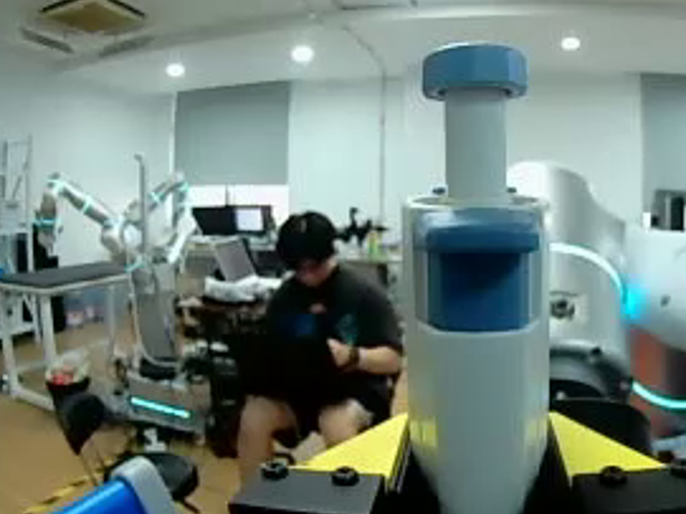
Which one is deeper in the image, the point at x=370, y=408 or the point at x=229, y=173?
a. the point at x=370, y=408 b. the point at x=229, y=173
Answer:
b.
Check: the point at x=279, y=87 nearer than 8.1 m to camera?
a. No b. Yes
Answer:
b.
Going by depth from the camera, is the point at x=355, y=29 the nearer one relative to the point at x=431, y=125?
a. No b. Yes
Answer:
b.
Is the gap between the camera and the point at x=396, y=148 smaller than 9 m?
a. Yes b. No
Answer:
a.
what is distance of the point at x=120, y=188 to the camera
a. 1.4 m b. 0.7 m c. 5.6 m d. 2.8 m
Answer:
c.
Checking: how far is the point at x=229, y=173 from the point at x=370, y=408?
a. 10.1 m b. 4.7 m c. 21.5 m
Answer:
b.
